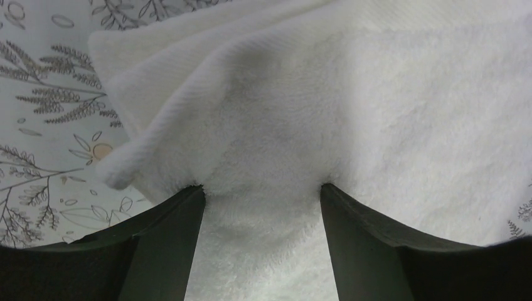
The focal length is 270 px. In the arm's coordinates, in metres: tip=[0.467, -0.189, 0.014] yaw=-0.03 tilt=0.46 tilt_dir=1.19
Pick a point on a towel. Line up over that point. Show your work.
Towel: pixel (280, 96)
Going straight down, the gripper lands at: (262, 187)
Error right in the image ≈ 0.010 m
Error up in the image ≈ 0.049 m
Image right, in the arm's axes = (cos(yaw), sin(yaw)) = (cos(-0.03), sin(-0.03)) = (1.000, -0.030)
Image up, in the arm's axes = (-sin(yaw), cos(yaw)) = (0.030, 1.000)
Move = error right · image right + error up · image up = 0.010 · (1.000, -0.030) + 0.049 · (0.030, 1.000) = (0.011, 0.049) m
Target = tip + move = (0.467, -0.189) + (0.011, 0.049) = (0.478, -0.140) m
Length of the move = √(0.011² + 0.049²) = 0.050 m
Lined up already (within 0.02 m)? 0.050 ≥ 0.02, so no
